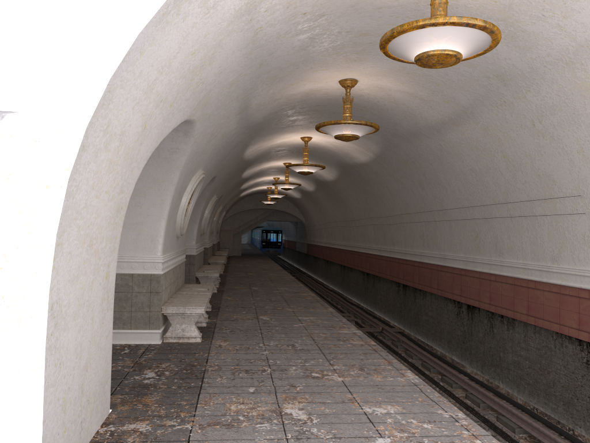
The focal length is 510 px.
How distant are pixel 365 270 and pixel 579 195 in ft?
38.5

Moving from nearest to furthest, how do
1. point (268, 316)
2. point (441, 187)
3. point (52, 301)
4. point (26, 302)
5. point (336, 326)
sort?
1. point (52, 301)
2. point (26, 302)
3. point (336, 326)
4. point (268, 316)
5. point (441, 187)

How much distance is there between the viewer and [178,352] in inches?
262

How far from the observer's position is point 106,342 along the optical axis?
4255 millimetres

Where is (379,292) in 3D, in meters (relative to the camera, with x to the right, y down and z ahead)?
(2.73, 2.30, 16.54)

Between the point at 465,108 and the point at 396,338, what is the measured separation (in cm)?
659

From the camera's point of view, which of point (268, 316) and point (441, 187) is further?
point (441, 187)

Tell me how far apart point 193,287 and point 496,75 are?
21.1ft

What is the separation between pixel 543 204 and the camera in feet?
24.2

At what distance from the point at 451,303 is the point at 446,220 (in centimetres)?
180

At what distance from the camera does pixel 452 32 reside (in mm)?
4038

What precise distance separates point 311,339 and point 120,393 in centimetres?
339

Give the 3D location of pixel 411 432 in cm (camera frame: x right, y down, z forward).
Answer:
(95, 172, 415)

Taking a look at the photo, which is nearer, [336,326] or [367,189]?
[336,326]

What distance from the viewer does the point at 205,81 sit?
5.01 metres

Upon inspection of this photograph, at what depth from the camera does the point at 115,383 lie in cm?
526

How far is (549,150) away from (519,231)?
1.81m

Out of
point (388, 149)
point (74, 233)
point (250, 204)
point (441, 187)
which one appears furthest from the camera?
point (250, 204)

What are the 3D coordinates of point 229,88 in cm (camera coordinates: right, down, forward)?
(-77, -156, 599)

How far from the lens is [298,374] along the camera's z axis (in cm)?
580

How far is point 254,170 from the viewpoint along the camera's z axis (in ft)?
58.7

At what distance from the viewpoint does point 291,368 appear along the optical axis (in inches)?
237

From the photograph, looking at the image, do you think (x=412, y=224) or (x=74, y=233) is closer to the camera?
(x=74, y=233)
